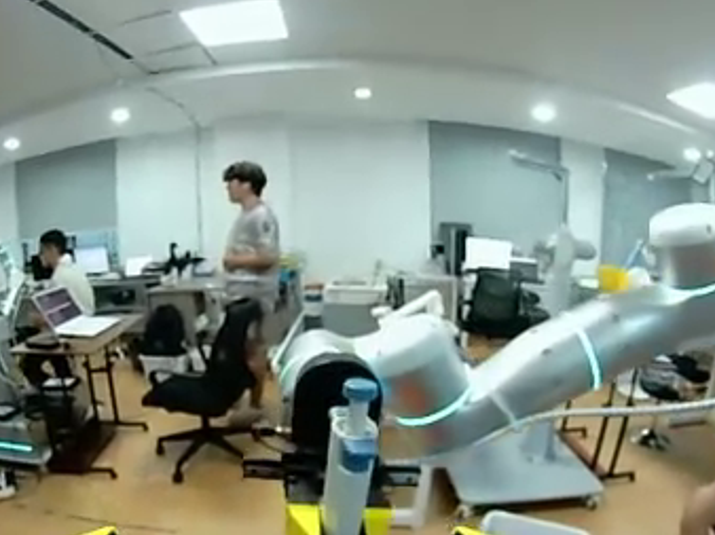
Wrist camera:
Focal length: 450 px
the pipette at 335,519 observed depth: 22 cm.
the surface at 589,87 depth estimate: 342 cm.
the surface at 92,210 observed depth: 495 cm.
the surface at 434,339 depth: 48 cm.
